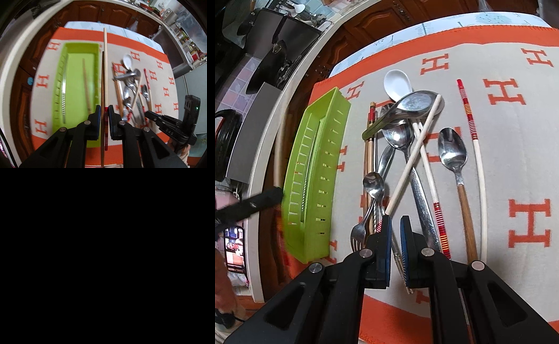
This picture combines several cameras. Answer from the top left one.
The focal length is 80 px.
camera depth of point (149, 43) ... 40.1 cm.
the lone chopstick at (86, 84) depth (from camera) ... 23.5 cm.
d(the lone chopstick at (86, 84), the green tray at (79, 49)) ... 12.7 cm.
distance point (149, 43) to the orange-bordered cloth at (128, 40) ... 19.6 cm.
